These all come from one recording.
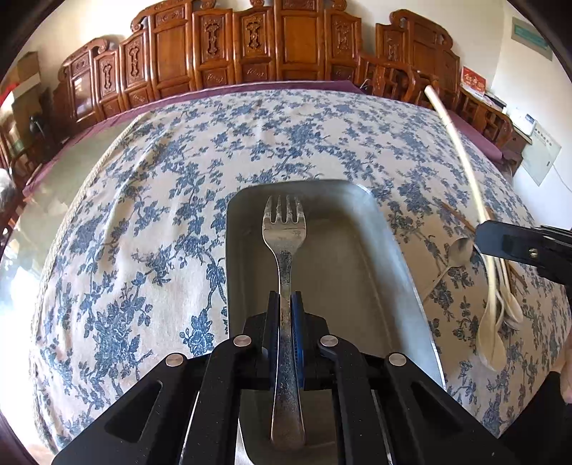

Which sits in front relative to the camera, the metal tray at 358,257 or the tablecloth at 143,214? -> the metal tray
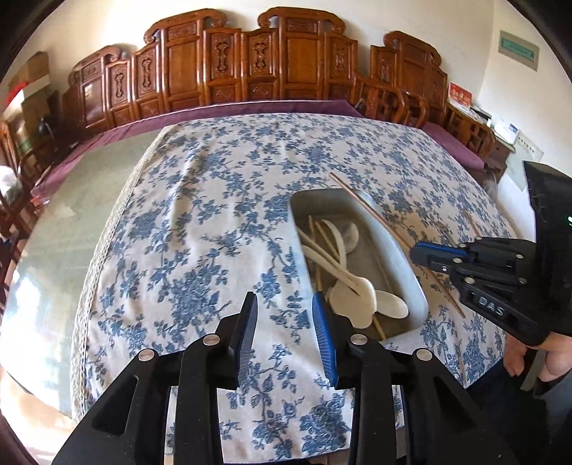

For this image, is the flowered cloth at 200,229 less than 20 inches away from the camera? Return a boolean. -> true
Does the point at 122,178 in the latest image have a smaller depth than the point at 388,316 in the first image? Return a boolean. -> false
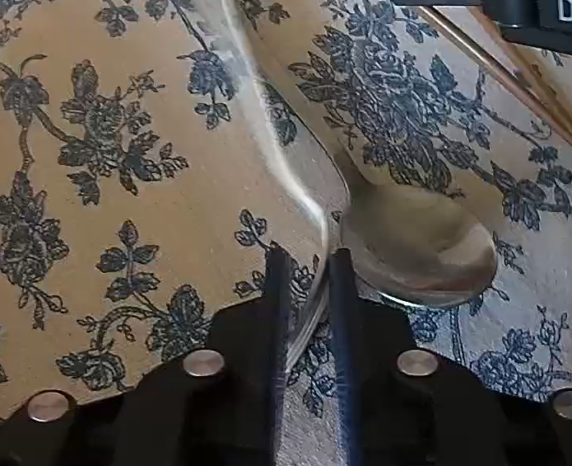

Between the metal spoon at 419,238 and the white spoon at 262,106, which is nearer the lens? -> the metal spoon
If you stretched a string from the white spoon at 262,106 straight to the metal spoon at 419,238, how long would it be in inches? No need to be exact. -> around 3 inches
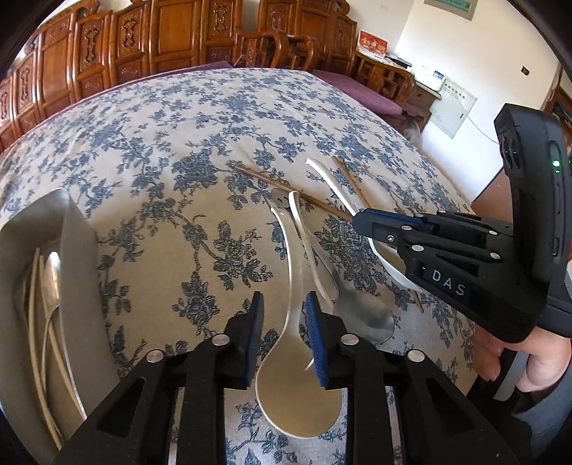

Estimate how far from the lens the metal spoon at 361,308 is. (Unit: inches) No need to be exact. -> around 6 inches
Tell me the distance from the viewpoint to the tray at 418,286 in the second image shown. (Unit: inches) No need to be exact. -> around 8 inches
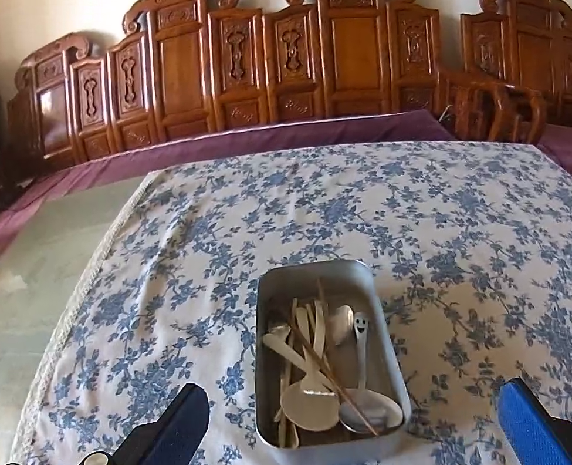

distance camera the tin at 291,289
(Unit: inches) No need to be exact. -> around 16 inches
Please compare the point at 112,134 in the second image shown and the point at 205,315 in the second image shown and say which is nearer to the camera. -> the point at 205,315 in the second image shown
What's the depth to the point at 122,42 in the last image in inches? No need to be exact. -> around 53 inches
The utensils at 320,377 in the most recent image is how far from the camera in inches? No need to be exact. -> around 12 inches
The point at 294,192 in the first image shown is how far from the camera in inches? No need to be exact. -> around 8 inches
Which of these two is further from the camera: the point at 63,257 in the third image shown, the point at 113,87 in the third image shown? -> the point at 113,87 in the third image shown
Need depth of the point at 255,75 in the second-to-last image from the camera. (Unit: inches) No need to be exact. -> around 17 inches
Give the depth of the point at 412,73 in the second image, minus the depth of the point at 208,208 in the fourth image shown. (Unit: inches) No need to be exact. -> 32 inches
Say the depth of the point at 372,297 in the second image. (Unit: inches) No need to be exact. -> around 9 inches
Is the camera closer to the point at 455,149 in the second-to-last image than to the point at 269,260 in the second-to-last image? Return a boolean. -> false
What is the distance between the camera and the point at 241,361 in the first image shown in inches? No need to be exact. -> around 3 inches
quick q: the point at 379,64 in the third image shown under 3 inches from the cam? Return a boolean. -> false
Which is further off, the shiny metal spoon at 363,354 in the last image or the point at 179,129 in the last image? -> the point at 179,129 in the last image
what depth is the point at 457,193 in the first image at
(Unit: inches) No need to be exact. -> around 11 inches
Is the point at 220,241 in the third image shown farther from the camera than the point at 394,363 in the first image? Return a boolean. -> true
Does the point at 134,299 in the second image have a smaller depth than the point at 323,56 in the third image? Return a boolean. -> false
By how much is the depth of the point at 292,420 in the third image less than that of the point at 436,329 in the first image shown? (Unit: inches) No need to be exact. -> 1 inch
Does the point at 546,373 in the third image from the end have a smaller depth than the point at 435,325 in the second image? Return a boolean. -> true
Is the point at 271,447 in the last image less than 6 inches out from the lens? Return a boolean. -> false
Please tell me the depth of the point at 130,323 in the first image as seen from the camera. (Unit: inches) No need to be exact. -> around 6 inches
